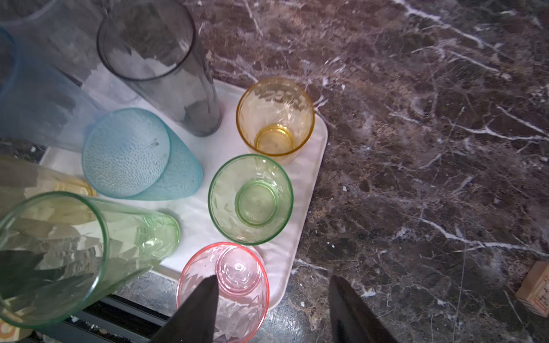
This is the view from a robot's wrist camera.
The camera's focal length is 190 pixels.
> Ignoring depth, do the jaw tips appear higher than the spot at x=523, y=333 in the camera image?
yes
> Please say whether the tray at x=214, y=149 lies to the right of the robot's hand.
no
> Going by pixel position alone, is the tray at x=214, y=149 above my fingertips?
yes
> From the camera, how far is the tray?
293 mm
